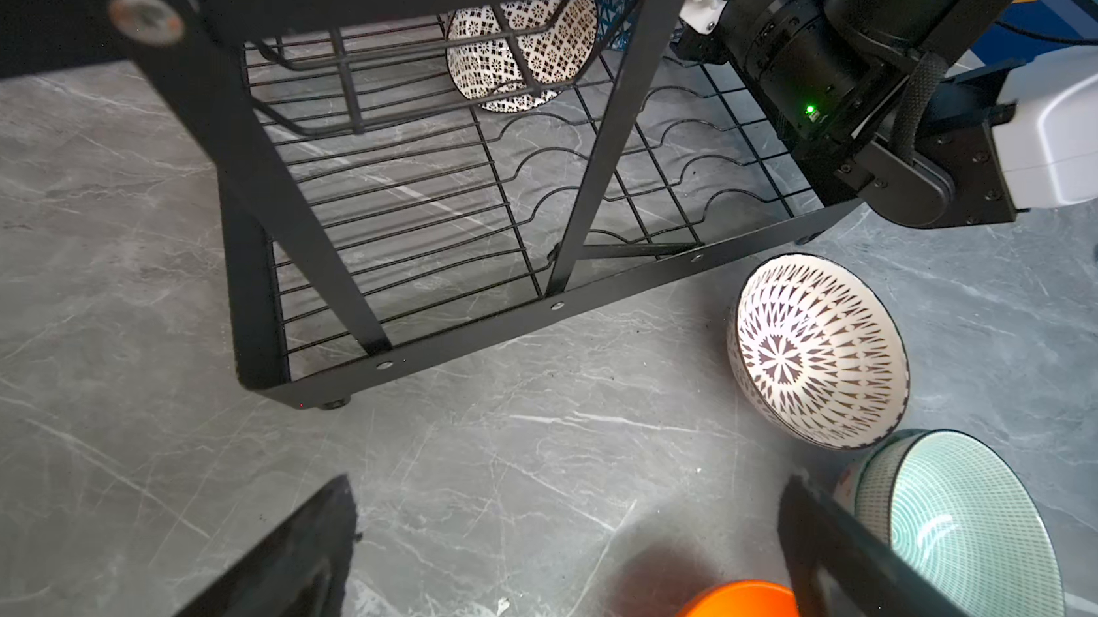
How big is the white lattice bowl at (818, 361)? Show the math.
Actual span ≈ 10.7 cm
Opposite edges: (786, 429), (857, 278)
Apparent span = sqrt((857 - 786)^2 + (429 - 278)^2) = 167 px
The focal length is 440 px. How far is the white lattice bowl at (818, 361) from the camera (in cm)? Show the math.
Depth = focal length * actual span / apparent span = 440 * 10.7 / 167 = 28.2 cm
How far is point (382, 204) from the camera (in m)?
0.32
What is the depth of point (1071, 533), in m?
0.31
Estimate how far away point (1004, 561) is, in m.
0.25
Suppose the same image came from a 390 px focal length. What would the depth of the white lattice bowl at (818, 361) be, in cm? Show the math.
Depth = focal length * actual span / apparent span = 390 * 10.7 / 167 = 25.0 cm
